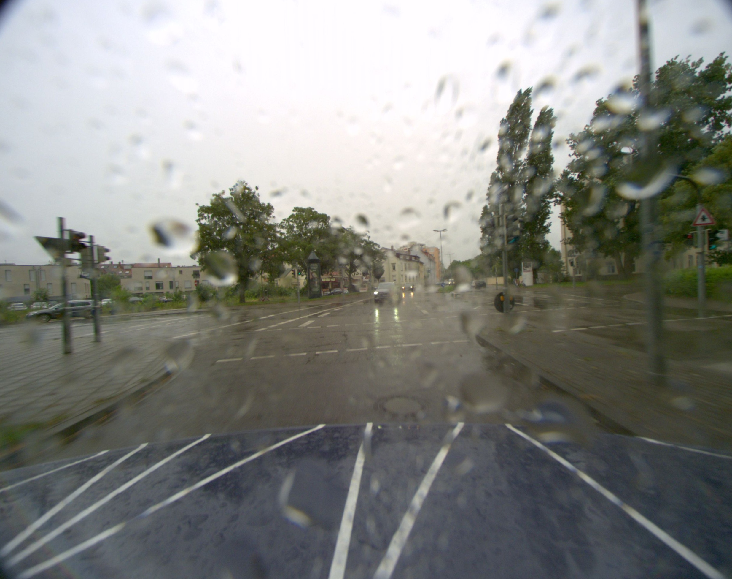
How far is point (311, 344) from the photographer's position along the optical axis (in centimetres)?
785

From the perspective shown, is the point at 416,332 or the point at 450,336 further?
the point at 416,332

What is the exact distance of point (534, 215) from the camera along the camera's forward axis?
42.7 metres

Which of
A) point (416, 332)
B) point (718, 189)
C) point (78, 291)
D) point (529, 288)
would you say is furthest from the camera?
point (78, 291)

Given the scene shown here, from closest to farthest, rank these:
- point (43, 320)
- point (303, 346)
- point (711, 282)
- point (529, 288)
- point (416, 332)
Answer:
point (303, 346), point (416, 332), point (711, 282), point (43, 320), point (529, 288)

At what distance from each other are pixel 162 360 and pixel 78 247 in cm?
398

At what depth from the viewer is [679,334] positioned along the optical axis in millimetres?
6818

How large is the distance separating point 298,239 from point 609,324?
31.9m

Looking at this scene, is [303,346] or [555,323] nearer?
[303,346]

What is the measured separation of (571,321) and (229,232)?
26.2m

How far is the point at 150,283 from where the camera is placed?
7412 cm

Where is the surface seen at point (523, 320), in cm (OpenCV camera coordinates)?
(605, 117, 1024)

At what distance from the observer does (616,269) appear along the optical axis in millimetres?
45003

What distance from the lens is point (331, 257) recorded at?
31712mm

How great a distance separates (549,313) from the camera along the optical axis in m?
11.9

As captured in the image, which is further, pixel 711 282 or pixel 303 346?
pixel 711 282

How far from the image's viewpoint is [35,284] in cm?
5865

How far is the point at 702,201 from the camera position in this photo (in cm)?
1608

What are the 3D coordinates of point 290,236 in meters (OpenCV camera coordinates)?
(-9.68, -6.79, 34.95)

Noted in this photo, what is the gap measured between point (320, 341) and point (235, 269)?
2275 centimetres

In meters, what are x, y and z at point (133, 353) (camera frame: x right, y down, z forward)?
(-6.43, 1.75, 7.59)

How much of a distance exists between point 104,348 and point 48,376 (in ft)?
11.6

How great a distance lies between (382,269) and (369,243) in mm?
35039
